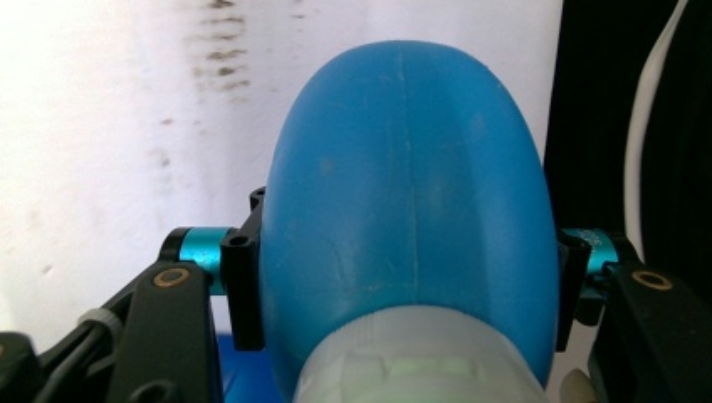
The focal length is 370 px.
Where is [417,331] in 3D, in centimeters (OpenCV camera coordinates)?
(1.0, 2.1, 5.9)

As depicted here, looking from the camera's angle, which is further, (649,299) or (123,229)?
(123,229)

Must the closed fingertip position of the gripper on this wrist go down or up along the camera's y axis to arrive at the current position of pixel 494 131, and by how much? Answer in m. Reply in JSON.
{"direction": "up", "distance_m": 0.022}

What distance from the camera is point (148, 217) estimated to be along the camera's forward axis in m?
0.297

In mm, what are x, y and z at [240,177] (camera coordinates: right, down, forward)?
(-91, -19, 286)

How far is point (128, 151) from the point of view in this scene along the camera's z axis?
28.3 centimetres

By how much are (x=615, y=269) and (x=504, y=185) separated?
0.032 meters

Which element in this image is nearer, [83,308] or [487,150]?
[487,150]

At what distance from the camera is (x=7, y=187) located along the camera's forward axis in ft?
0.960

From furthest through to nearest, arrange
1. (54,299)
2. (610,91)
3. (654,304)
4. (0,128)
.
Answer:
(610,91), (54,299), (0,128), (654,304)

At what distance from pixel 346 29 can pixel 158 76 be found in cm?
14.3

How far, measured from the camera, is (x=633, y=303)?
6.8 centimetres

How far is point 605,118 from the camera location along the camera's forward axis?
1.149ft

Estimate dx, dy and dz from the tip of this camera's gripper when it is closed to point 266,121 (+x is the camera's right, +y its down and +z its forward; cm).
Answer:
(-7.8, -6.8, 16.1)

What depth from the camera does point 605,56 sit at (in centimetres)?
33.4

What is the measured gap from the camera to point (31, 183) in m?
0.291

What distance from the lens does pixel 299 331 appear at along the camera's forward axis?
0.069 m

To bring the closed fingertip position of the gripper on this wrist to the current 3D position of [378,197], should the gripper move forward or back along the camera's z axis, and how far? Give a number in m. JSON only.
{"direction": "back", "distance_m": 0.042}

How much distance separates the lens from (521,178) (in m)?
0.076

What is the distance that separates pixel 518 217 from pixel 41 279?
0.394 meters

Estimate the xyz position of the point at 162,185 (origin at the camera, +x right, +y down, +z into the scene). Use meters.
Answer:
(-0.155, -0.013, 0.289)

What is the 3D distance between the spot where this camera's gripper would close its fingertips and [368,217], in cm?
4.4

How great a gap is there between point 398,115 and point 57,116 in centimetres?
31.4

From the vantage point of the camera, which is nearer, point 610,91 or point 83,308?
point 83,308

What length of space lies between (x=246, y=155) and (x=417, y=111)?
0.227 meters

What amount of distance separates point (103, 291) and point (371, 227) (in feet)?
1.112

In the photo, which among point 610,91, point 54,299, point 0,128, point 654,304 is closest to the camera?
point 654,304
